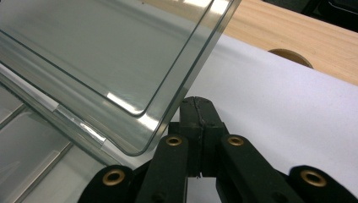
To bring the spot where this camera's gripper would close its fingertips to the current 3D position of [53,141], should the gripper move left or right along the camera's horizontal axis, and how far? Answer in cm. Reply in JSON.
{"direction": "left", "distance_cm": 7.7}

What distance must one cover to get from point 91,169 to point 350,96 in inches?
6.88

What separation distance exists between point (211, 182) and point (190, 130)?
48mm

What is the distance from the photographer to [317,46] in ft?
0.59

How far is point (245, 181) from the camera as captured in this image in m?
0.05

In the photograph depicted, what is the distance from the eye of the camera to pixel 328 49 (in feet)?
0.59

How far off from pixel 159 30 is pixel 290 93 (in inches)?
4.47

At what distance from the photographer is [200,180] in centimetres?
10.4

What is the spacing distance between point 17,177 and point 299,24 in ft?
0.87

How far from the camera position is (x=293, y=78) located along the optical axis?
0.13m

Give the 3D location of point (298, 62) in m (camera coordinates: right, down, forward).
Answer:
(0.113, -0.037, 0.173)

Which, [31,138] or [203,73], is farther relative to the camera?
[203,73]

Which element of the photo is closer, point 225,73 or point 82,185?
point 82,185

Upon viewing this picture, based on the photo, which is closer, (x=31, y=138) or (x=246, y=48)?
(x=31, y=138)

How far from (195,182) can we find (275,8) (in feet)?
0.69

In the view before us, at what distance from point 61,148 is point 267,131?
0.13 meters

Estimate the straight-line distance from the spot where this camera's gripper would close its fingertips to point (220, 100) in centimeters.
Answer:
2.6

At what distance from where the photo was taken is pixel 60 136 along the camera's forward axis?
0.334ft

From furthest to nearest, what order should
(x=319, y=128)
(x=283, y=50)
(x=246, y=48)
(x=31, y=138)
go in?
1. (x=283, y=50)
2. (x=246, y=48)
3. (x=319, y=128)
4. (x=31, y=138)

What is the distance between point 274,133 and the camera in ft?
0.38

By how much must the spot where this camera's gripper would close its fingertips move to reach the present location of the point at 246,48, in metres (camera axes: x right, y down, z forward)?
(0.047, -0.049, 0.036)

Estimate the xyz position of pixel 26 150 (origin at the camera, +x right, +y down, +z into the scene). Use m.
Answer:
(-0.073, 0.023, 0.087)

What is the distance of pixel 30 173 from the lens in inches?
3.81

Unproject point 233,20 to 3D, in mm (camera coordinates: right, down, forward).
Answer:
(60, -88, 200)

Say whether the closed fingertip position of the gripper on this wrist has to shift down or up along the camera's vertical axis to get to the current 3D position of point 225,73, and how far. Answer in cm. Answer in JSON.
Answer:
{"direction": "up", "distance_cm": 2.8}

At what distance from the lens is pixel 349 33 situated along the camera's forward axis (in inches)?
7.41

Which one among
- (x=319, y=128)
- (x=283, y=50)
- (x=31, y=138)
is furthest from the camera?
(x=283, y=50)
